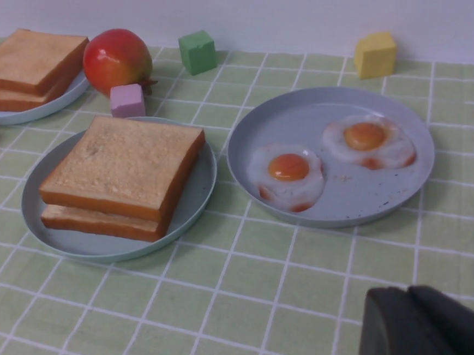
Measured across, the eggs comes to 7 cm.
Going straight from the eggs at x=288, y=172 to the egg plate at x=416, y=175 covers 11 cm.
